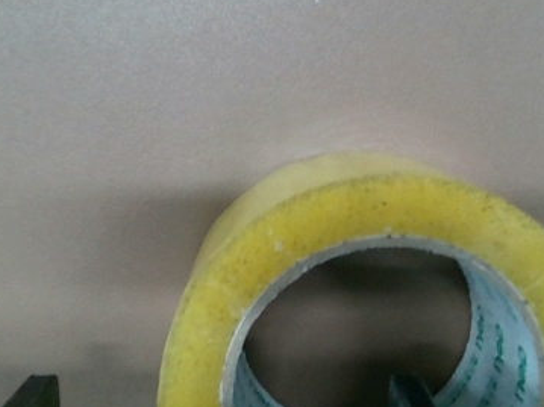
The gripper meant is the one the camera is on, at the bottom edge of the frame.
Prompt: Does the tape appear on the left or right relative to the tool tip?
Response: right

